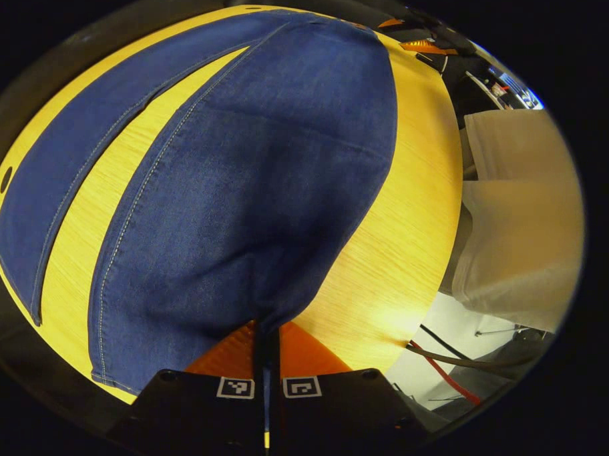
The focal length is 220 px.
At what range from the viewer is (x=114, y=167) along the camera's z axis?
114 millimetres

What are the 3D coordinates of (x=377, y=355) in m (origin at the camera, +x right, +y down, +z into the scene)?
(0.071, 0.124, 0.149)

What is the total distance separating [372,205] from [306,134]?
7.9cm

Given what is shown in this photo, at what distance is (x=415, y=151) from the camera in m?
0.179

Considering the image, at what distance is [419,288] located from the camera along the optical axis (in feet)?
0.535

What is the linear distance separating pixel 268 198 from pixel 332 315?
0.104 metres

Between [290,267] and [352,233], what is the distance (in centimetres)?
5.2

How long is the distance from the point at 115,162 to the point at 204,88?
4.20 inches

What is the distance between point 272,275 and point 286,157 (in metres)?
0.091

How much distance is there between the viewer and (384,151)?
16.1 centimetres

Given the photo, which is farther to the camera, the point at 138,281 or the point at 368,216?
the point at 368,216

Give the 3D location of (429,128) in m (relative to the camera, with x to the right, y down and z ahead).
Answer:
(0.150, -0.129, 0.191)

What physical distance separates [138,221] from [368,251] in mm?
168

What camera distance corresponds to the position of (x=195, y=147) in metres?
0.129

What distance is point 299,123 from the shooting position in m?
0.148

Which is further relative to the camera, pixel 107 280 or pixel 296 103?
pixel 296 103

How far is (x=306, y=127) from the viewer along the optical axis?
14.9 cm

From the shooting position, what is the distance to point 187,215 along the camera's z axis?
0.403ft

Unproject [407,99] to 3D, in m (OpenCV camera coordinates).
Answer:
(0.133, -0.173, 0.190)

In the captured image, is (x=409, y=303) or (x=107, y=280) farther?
(x=409, y=303)

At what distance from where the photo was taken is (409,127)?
182 mm
